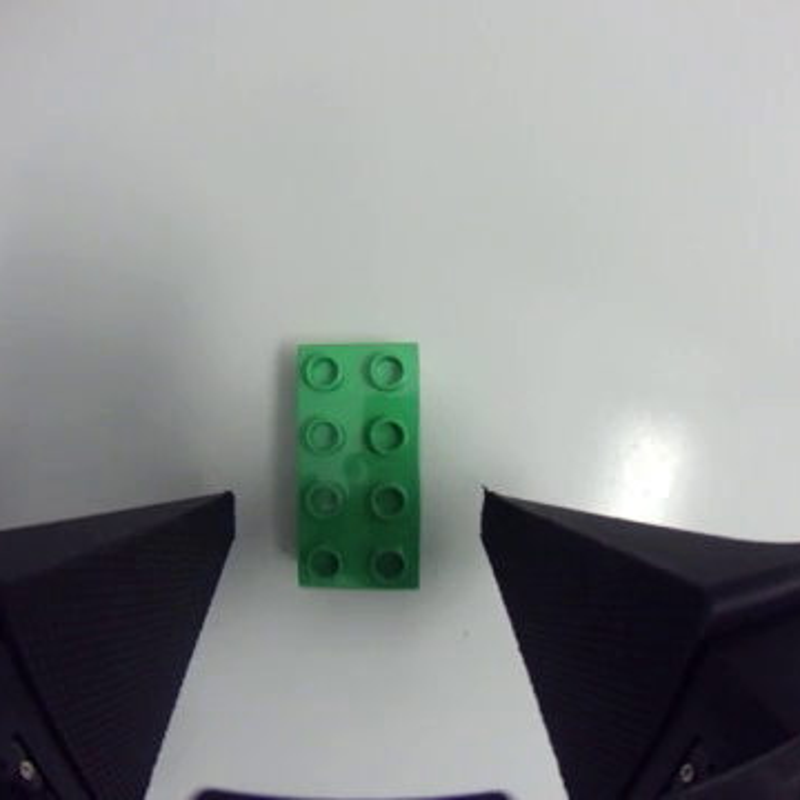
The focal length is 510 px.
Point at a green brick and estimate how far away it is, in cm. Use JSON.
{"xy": [356, 378], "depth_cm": 12.8}
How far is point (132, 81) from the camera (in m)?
0.172
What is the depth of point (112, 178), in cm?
16.6
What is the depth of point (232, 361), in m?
0.152
